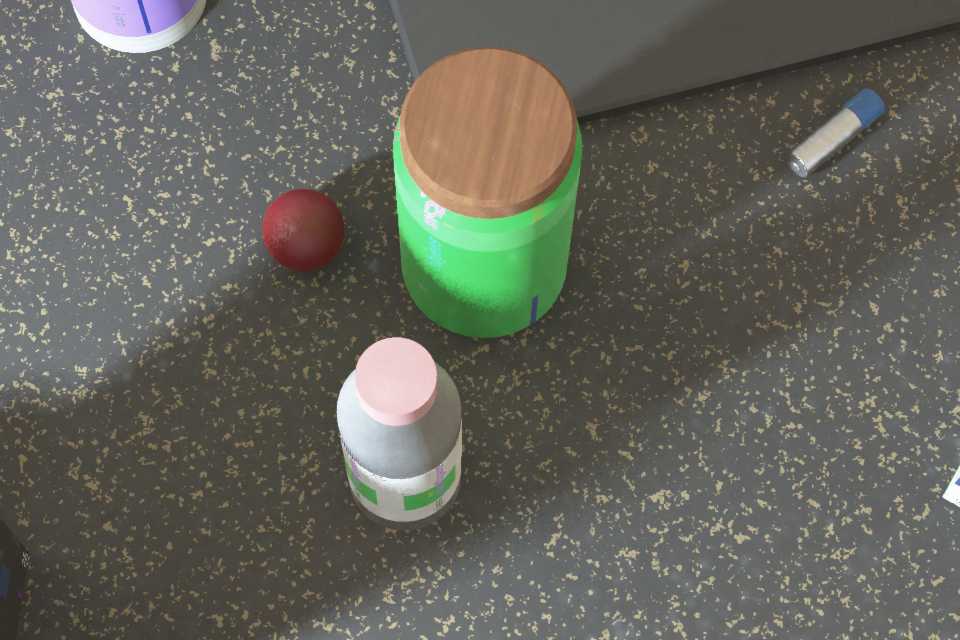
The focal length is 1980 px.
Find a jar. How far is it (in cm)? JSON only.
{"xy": [486, 190], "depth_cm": 73.9}
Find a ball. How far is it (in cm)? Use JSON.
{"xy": [303, 229], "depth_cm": 84.9}
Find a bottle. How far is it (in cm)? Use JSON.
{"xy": [401, 435], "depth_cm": 73.8}
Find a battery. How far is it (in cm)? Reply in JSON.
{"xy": [835, 132], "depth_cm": 89.0}
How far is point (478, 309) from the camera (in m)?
0.831
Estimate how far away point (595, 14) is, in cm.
91.3
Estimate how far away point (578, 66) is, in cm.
90.3
